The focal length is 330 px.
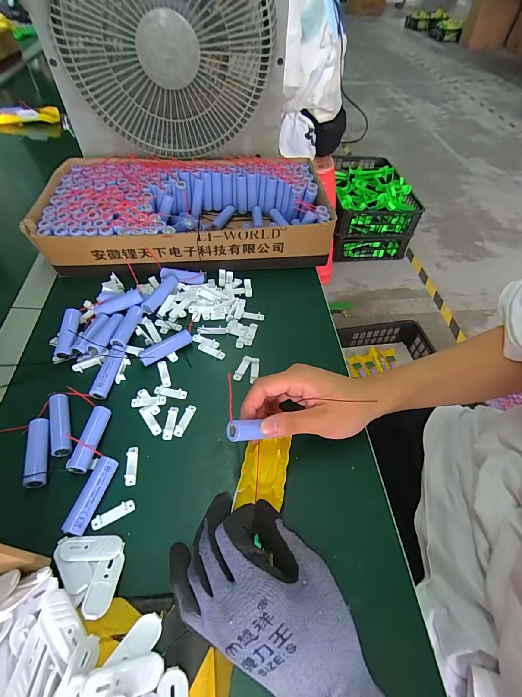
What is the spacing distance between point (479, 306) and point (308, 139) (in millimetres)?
1013

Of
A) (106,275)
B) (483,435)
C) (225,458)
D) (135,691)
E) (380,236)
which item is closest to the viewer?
(135,691)

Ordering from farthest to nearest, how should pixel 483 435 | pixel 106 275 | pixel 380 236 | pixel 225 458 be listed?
pixel 380 236, pixel 106 275, pixel 483 435, pixel 225 458

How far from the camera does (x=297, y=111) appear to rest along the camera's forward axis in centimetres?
107.2

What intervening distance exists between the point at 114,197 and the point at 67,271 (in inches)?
5.06

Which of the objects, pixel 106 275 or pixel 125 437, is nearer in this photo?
pixel 125 437

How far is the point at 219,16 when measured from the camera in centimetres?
43.6

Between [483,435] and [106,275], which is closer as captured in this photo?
[483,435]

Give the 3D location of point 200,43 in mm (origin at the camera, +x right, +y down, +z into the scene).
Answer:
(-82, -416, 458)

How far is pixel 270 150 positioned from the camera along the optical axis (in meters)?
0.654

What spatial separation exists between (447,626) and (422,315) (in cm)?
133.4

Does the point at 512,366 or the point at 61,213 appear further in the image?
the point at 61,213

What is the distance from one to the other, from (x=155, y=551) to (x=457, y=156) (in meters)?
2.864

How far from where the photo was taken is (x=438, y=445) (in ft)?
1.512

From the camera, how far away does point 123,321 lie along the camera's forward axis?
432mm

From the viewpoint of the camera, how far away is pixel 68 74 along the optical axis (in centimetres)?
47.0

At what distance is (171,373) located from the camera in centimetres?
39.7

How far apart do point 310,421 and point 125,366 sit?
233mm

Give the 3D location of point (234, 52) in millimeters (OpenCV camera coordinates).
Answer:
(-38, -421, 477)

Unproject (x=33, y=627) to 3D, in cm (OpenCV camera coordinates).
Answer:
(-15.1, 18.5, 22.2)

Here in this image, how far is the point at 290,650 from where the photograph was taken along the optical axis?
201 mm

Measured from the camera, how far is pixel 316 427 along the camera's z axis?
0.308m

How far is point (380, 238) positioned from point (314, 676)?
1.670 meters
